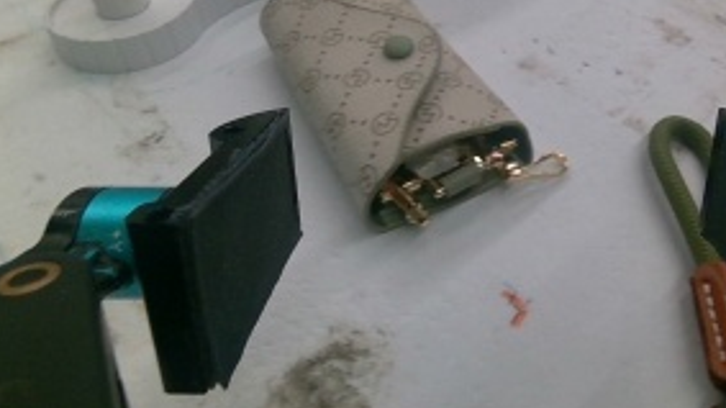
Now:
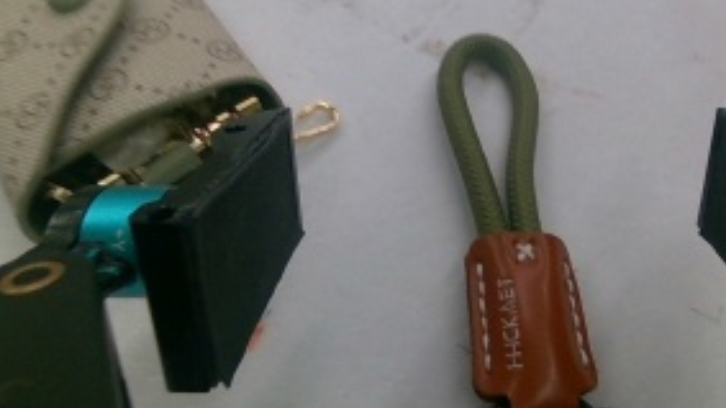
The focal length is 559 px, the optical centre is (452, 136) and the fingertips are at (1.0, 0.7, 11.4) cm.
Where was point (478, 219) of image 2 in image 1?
[695, 252]
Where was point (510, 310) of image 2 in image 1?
out of view
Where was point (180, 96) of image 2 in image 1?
[477, 128]
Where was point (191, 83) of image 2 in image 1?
[484, 119]
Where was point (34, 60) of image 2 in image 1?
[378, 89]
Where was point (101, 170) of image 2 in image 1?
[410, 175]
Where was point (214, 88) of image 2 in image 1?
[497, 126]
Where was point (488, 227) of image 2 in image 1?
[707, 257]
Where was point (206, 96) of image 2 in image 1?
[490, 131]
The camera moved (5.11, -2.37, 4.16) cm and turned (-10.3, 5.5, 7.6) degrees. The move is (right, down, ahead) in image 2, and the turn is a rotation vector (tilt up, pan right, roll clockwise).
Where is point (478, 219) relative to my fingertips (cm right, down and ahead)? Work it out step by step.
In image 1: (695, 252)
Lens distortion: small
Without the rotation = (695, 252) rotated by (10.3, -5.5, -7.6) degrees = (636, 120)
Parallax in x = 636 - 478 = 158 px
Pixels from centre = 636 - 452 = 184 px
Depth = (focal length * move right - pixels from centre * move ahead) / parallax = (559 * 5.11 - 184 * 4.16) / 158 = (2856.49 - 765.44) / 158 = 2091.05 / 158 = 13.2 cm
Right of the camera = (x - centre x) * depth / focal length = (478 - 452) * 13.2 / 559 = 0.6 cm
Down from the camera = (y - centre y) * depth / focal length = (219 - 136) * 13.2 / 559 = 2.0 cm
From the fingertips = (right, down, depth) - fingertips = (0.6, 2.0, 13.2) - (1.0, 0.7, 11.4) = (-0.4, 1.3, 1.8) cm
Between the fingers? maybe
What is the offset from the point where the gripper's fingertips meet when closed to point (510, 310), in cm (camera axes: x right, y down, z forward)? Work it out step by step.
In image 1: out of view, so can't triangulate
Estimated depth ~ 11.0 cm
Right of the camera = (x - centre x) * depth / focal length = (510 - 452) * 11.0 / 559 = 1.1 cm
Down from the camera = (y - centre y) * depth / focal length = (310 - 136) * 11.0 / 559 = 3.4 cm
From the fingertips = (right, down, depth) - fingertips = (1.1, 3.4, 11.0) - (1.0, 0.7, 11.4) = (0.1, 2.7, -0.4) cm
Between the fingers? no
